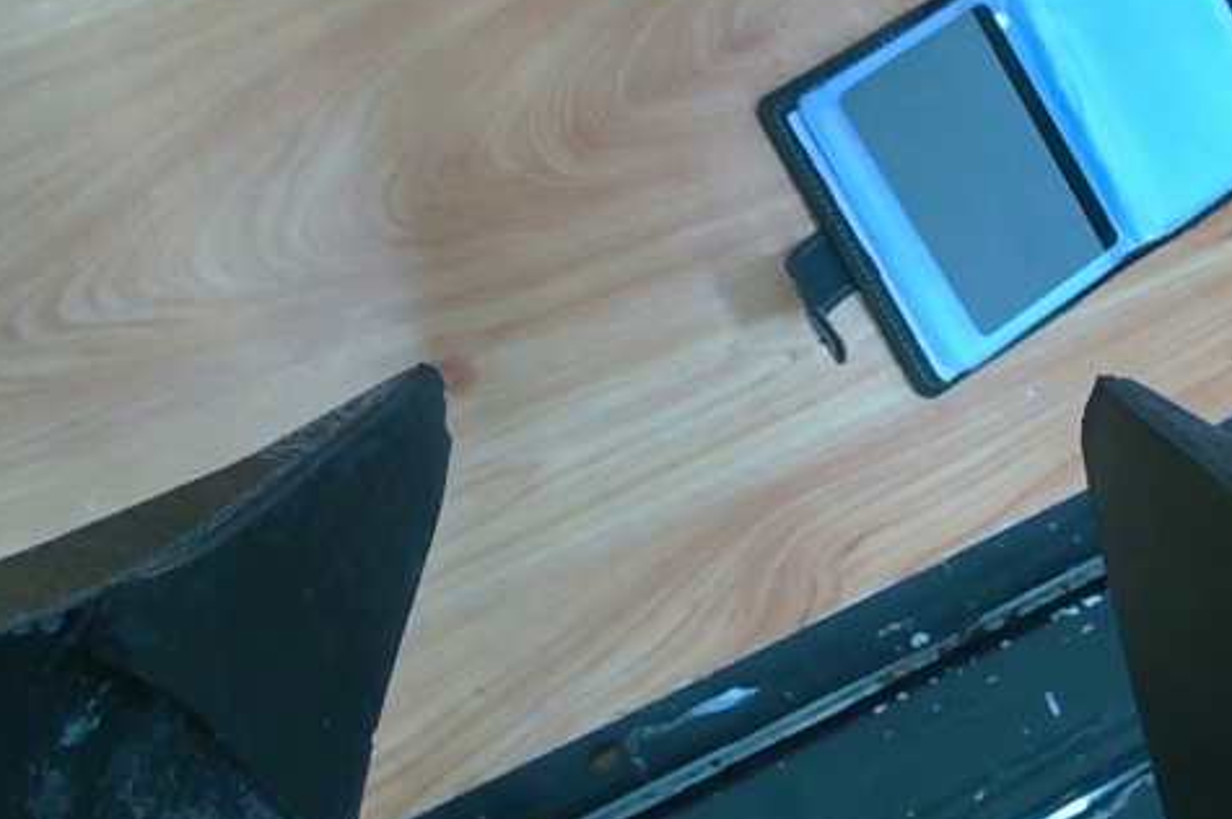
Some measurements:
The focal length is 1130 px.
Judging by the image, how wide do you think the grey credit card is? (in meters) I'd estimate 0.053 m.
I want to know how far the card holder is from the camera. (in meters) Estimated at 0.339 m.
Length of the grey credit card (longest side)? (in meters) Probably 0.084 m.
